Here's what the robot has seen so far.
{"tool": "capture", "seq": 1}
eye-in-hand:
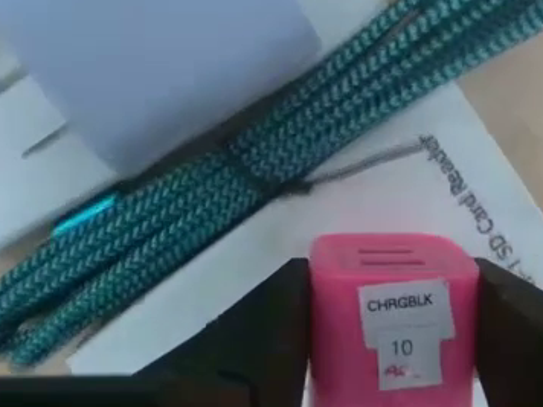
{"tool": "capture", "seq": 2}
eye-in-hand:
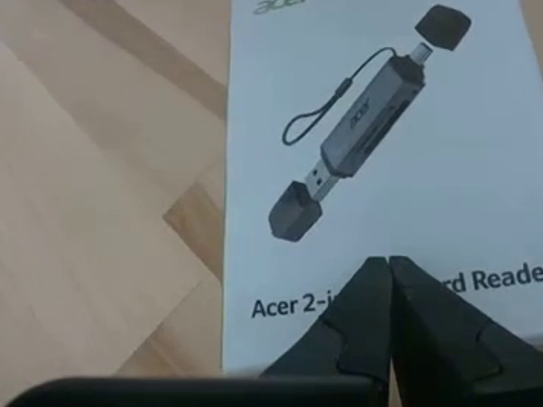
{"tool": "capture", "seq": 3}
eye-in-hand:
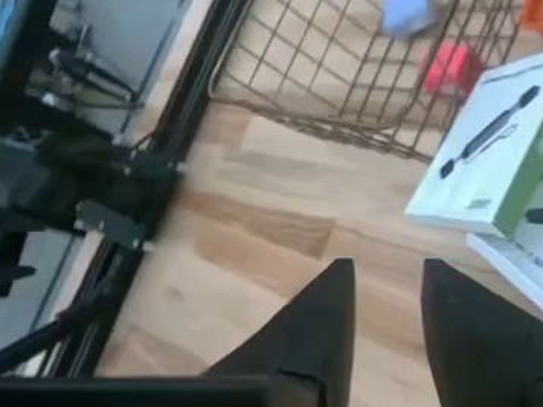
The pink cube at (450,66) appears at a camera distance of 14.6 inches.
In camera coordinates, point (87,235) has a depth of 30.1 inches.
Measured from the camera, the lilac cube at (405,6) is 17.0 inches away.
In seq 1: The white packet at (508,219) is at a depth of 4.5 inches.
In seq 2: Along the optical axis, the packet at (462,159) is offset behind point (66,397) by 2.7 inches.
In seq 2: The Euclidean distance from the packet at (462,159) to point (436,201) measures 0.5 inches.
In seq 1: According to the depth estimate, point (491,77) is 4.8 inches from the camera.
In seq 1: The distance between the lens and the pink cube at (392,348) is 3.5 inches.
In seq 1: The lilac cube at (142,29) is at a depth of 3.4 inches.
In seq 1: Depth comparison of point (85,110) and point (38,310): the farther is point (38,310).
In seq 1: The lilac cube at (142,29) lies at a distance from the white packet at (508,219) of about 3.5 inches.
